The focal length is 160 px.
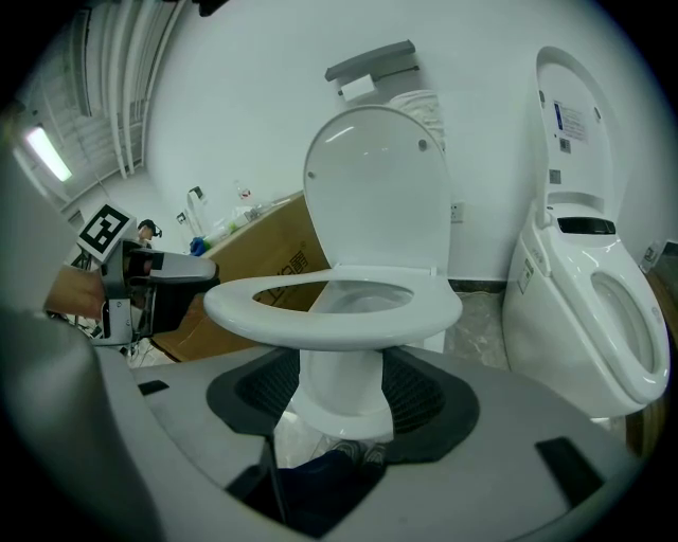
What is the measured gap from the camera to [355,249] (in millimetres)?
458

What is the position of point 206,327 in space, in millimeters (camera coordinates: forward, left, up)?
(354, 378, -176)

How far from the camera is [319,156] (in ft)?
1.15

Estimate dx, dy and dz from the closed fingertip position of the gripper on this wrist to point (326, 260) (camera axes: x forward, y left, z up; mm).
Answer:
(716, 67, 74)

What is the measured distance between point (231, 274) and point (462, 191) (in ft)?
2.74

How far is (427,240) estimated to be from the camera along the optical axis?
34.2 centimetres

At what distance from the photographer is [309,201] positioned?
43.5 cm

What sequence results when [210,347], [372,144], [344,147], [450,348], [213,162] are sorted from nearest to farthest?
[372,144], [344,147], [210,347], [450,348], [213,162]

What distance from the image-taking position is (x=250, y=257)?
47.9 centimetres

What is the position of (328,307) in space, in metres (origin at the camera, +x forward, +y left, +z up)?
(0.466, 0.036, -0.127)

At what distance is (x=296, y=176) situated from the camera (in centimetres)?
73.0

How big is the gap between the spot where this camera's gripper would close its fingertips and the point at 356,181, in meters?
0.34

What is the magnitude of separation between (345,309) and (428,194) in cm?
39.3

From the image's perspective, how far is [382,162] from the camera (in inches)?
11.62

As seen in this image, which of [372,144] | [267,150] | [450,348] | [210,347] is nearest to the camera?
[372,144]

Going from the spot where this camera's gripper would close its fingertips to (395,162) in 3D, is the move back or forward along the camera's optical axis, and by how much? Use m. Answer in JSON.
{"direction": "forward", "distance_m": 0.177}

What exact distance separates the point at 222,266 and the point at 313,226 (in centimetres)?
43.3

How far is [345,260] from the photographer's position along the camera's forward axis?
1.653ft

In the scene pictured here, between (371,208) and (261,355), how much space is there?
0.36 meters

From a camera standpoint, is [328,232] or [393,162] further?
[328,232]

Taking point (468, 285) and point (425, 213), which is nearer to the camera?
point (425, 213)

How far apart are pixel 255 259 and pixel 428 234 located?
1.667 feet

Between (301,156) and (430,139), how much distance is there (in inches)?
24.00

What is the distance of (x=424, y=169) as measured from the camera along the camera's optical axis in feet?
0.87

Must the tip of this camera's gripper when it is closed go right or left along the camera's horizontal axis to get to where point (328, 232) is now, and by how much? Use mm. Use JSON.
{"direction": "left", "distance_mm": 29}

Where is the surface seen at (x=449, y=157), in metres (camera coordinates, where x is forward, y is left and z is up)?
(0.431, -0.376, 0.374)

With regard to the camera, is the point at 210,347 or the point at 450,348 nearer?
the point at 210,347
